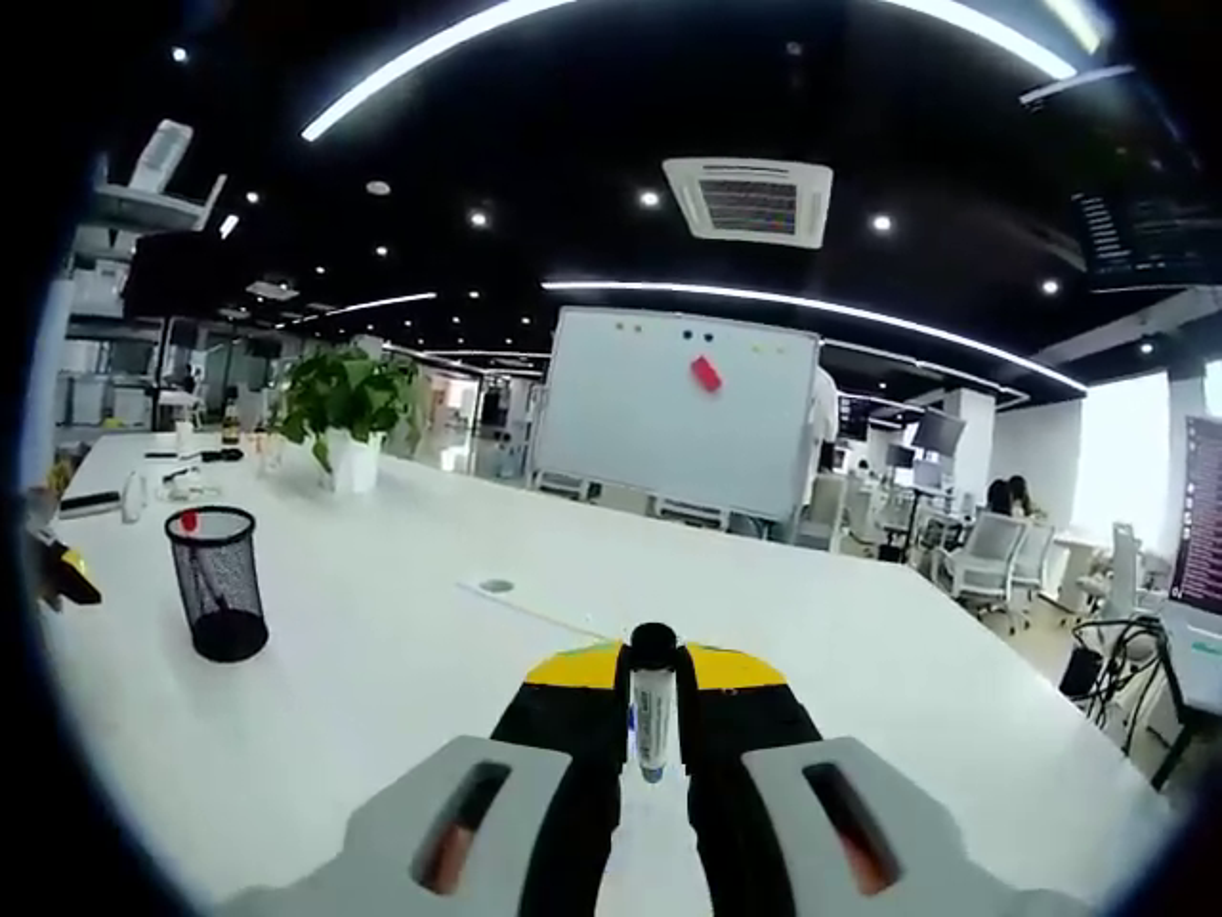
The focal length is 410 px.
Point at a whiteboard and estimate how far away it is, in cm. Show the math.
Pixel: (631, 419)
Edge pixels: (663, 495), (698, 317)
Span in the image = √((698 - 663)² + (495 - 317)²) = 181 px
Actual span ≈ 59.3 cm
Distance = focal length · actual span / span in the image = 410 · 59.3 / 181 = 134.3 cm
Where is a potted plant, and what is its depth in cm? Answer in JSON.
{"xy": [346, 400], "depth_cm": 59.7}
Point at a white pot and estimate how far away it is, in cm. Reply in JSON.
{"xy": [354, 459], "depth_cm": 67.7}
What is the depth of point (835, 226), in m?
2.37
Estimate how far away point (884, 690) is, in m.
0.30
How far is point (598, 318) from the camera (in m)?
1.34
